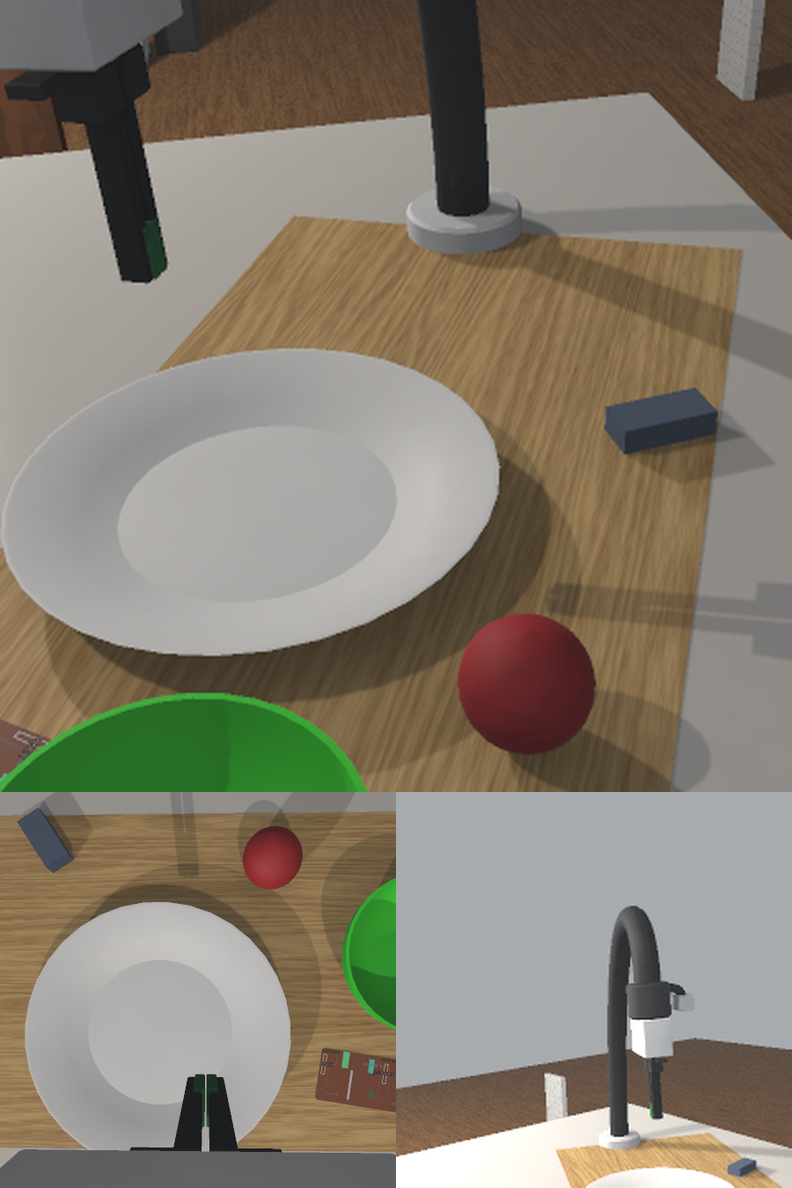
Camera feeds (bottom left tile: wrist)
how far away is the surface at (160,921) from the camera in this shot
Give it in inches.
12.4in
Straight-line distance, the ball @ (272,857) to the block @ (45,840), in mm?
231mm
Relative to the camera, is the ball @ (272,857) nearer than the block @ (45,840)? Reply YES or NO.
YES
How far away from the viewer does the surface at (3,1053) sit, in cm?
33.4cm
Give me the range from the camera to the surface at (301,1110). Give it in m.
0.325m
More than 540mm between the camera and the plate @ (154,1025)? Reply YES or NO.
NO
